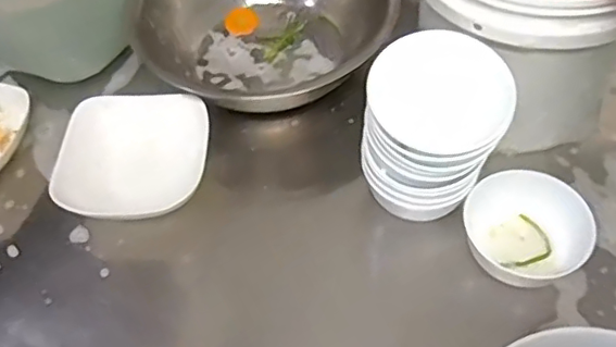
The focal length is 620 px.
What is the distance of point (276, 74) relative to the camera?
0.723 metres

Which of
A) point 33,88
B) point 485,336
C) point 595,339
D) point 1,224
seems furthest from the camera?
point 33,88

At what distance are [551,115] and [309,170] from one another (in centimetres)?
25.5

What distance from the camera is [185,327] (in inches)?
23.11

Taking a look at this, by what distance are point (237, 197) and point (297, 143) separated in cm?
9.0

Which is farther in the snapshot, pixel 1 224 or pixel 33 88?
pixel 33 88

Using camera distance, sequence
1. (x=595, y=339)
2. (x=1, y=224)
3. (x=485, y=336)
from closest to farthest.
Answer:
(x=595, y=339) → (x=485, y=336) → (x=1, y=224)

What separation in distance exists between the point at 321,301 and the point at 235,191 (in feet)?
0.491

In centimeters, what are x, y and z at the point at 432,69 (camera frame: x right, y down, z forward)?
(9.7, -8.2, 48.4)

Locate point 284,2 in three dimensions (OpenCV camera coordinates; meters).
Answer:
(-0.031, -0.217, 0.780)

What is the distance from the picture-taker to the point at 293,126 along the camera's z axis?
688 millimetres

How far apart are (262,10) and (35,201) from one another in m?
0.360

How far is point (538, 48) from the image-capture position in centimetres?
51.3

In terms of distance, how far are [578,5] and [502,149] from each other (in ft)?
0.637

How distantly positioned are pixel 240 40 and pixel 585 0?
0.411 metres

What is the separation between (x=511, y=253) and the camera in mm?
571

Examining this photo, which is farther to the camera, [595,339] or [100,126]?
[100,126]

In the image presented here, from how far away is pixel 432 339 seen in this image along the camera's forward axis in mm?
580

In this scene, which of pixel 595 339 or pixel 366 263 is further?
pixel 366 263

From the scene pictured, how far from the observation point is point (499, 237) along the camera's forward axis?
0.584m

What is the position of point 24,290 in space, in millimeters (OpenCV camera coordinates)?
(-272, 112, 588)

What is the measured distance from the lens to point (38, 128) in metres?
0.690

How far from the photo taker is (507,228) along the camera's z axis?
0.586 meters
